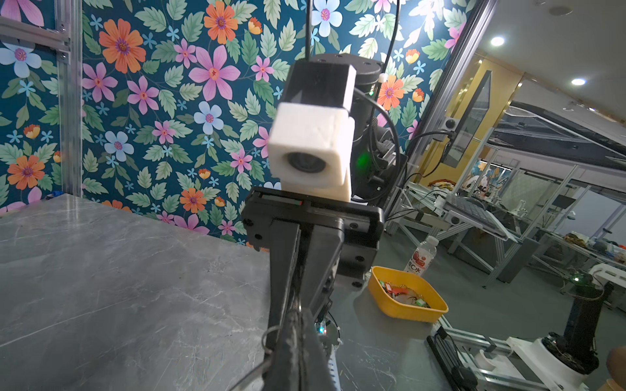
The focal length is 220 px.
Find the distance between the yellow tray seen at <393, 306> and the camera. -> Around 0.651 m
The bottle seen at <421, 255> — depth? -> Around 0.851 m
The surface at <356, 210> vs the surface at <492, 361>, which is nearer the lens? -> The surface at <356, 210>
Estimate the real-world distance between the surface at <356, 210> and the yellow tray seen at <393, 306>. -> Around 0.622 m
From where the camera sits, does the surface at <243, 340> lie nearer than the surface at <63, 201>? Reply YES or NO. -> YES
